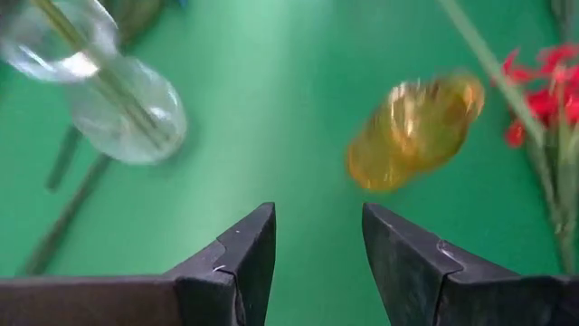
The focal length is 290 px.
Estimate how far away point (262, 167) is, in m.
0.272
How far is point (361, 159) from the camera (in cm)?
25.2
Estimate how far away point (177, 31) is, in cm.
30.2
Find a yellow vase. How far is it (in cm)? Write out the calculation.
Pixel: (411, 139)
Edge pixels: (382, 104), (450, 157)
Span in the image = √((450 - 382)² + (157 - 104)²) = 86 px
Physical span ≈ 5.8 cm
Depth = focal length · physical span / span in the image = 290 · 5.8 / 86 = 19.6 cm
